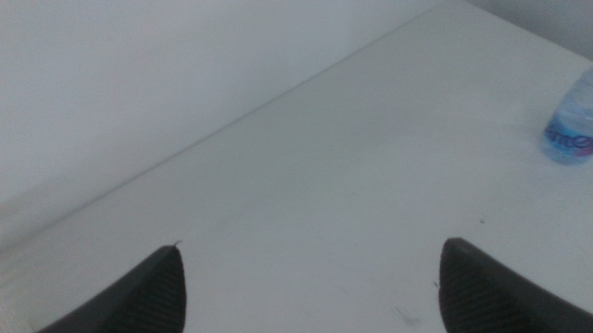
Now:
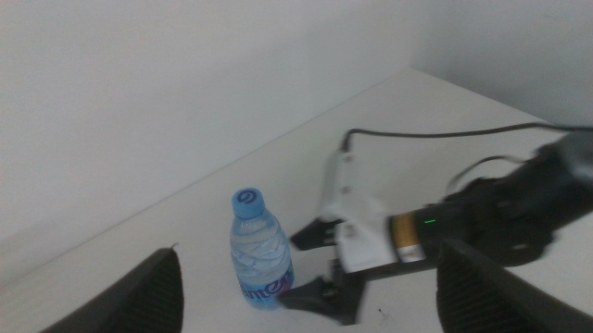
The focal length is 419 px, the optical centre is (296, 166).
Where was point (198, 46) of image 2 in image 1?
out of view
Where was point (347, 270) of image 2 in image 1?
moved
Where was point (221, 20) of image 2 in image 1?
out of view
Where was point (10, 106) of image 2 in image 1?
[22, 61]
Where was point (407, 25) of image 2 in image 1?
out of view
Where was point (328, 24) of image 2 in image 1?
out of view
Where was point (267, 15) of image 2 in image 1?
out of view
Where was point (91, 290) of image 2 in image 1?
[124, 262]
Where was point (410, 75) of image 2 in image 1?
[456, 15]
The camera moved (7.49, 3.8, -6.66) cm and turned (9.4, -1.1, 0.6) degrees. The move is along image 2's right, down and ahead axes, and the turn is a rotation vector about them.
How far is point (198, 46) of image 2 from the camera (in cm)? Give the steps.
Match in image 1: out of view, so can't triangulate
Estimated depth ≈ 58.9 cm
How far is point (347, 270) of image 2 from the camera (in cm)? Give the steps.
Match in image 1: it moved, so can't triangulate
Estimated depth ≈ 39.0 cm
